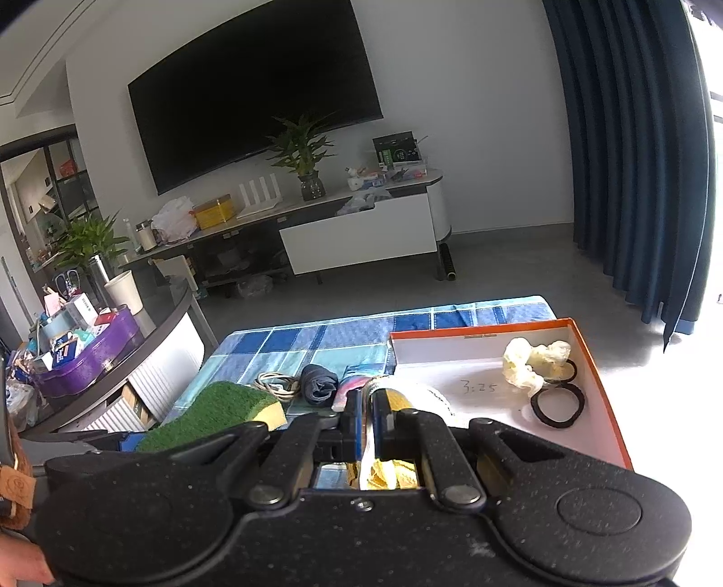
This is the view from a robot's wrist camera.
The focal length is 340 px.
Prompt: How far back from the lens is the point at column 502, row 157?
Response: About 136.2 cm.

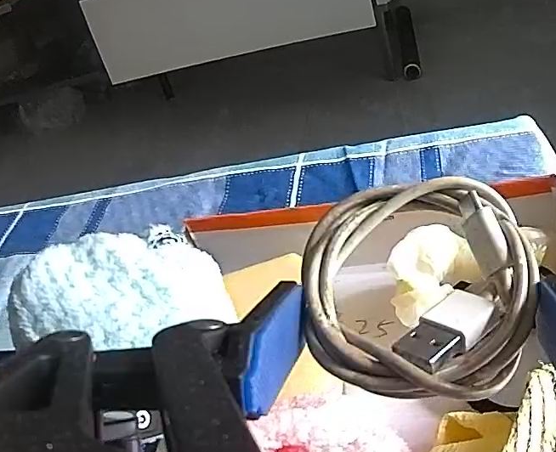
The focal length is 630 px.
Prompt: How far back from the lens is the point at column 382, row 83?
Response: About 134.7 cm.

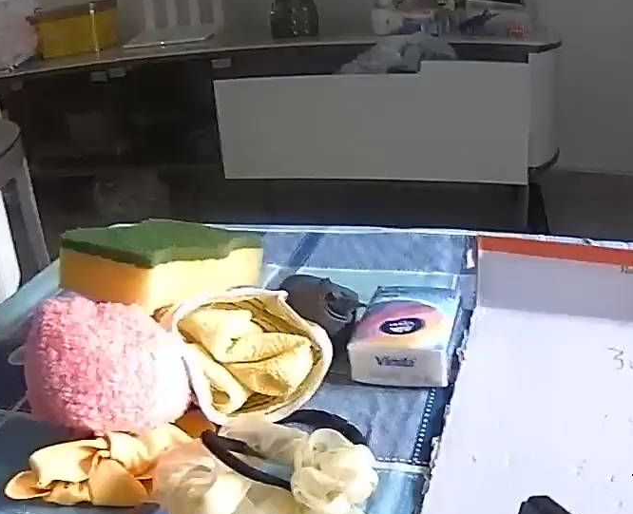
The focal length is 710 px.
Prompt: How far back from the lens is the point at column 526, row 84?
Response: About 118.8 cm.

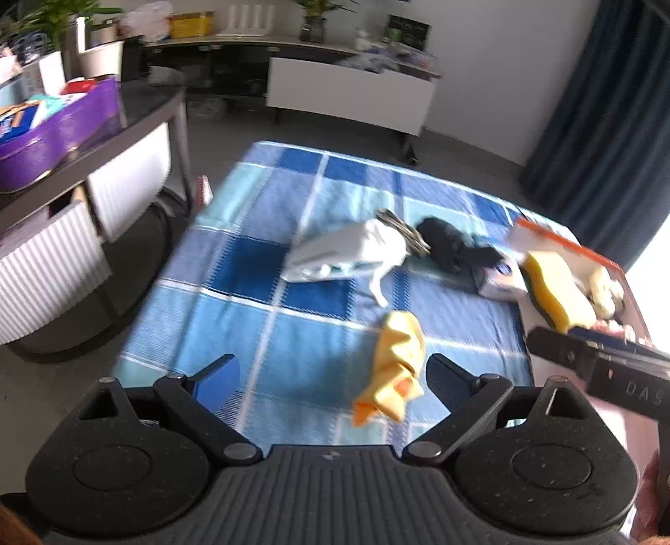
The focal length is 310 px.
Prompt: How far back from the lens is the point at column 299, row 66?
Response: About 88.7 cm.

